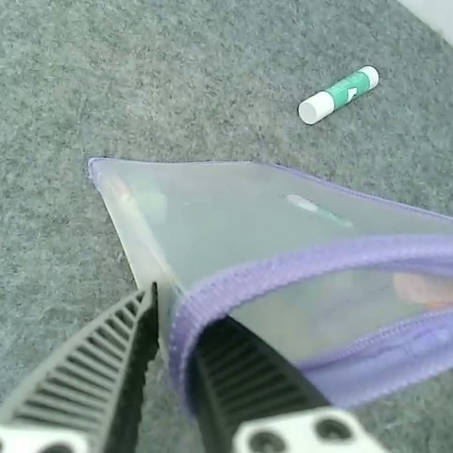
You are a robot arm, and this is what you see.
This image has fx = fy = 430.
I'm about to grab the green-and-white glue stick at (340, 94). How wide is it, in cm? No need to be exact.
2 cm
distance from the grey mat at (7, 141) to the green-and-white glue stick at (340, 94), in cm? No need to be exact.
27 cm
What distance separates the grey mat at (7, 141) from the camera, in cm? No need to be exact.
28 cm
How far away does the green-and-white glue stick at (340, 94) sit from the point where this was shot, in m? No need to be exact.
0.37 m
